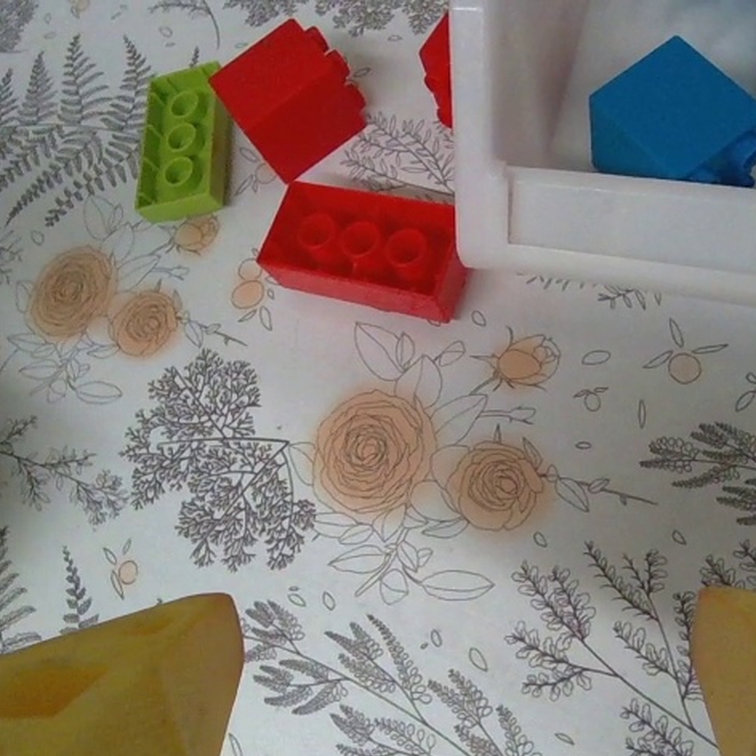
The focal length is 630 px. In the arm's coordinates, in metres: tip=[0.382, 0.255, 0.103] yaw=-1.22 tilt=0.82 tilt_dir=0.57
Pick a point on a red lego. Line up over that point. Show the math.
Red lego: pixel (370, 249)
Spot straight below the gripper: (535, 619)
Error right in the image ≈ -0.043 m
Error up in the image ≈ 0.109 m
Image right, in the arm's axes = (cos(yaw), sin(yaw)) = (cos(-1.22), sin(-1.22)) = (0.344, -0.939)
Image up, in the arm's axes = (-sin(yaw), cos(yaw)) = (0.939, 0.344)
Move = error right × image right + error up × image up = -0.043 × (0.344, -0.939) + 0.109 × (0.939, 0.344) = (0.088, 0.078) m
Target = tip + move = (0.382, 0.255) + (0.088, 0.078) = (0.470, 0.333) m
Distance to move = √(0.088² + 0.078²) = 0.118 m
Already lined up (within 0.02 m)? 0.118 ≥ 0.02, so no
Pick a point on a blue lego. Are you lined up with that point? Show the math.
Blue lego: pixel (670, 119)
Spot straight below the gripper: (535, 619)
Error right in the image ≈ 0.048 m
Error up in the image ≈ 0.129 m
Image right, in the arm's axes = (cos(yaw), sin(yaw)) = (cos(-1.22), sin(-1.22)) = (0.344, -0.939)
Image up, in the arm's axes = (-sin(yaw), cos(yaw)) = (0.939, 0.344)
Move = error right × image right + error up × image up = 0.048 × (0.344, -0.939) + 0.129 × (0.939, 0.344) = (0.138, -0.001) m
Target = tip + move = (0.382, 0.255) + (0.138, -0.001) = (0.520, 0.254) m
Distance to move = √(0.138² + (-0.001)²) = 0.138 m
Lined up (within 0.02 m)? 0.138 ≥ 0.02, so no
